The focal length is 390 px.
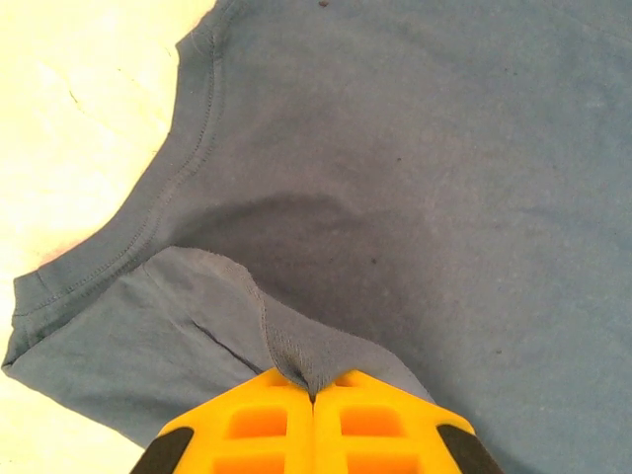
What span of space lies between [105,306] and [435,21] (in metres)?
0.245

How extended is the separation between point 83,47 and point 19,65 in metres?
0.036

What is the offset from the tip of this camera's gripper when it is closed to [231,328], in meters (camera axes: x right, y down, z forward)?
(-0.042, 0.012, 0.110)

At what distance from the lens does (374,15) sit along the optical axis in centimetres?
21.7

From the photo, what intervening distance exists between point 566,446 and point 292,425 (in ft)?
0.811

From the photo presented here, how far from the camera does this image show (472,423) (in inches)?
8.98

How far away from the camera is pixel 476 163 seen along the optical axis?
0.730 feet

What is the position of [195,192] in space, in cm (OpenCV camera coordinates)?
(-6.5, -2.6, 21.7)

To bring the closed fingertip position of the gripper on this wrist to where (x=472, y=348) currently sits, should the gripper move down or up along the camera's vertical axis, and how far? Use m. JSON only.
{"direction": "down", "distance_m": 0.029}

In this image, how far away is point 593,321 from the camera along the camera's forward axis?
0.229 metres

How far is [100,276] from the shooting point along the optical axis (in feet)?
0.699

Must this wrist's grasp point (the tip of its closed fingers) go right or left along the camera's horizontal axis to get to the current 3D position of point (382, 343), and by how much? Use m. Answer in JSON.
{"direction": "right", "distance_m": 0.041}

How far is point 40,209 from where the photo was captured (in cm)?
21.4

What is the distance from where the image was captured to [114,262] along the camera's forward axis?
21.5 centimetres

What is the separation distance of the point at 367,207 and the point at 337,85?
71 millimetres

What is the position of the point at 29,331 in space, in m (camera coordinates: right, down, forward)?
(-0.154, 0.051, 0.210)

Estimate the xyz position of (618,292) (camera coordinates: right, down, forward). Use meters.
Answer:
(0.184, 0.032, 0.229)

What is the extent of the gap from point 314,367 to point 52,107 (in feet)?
0.717

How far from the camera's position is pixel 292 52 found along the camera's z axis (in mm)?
216

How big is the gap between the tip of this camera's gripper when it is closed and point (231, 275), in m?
0.111

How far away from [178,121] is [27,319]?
13.5 centimetres

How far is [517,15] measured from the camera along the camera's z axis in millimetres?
220
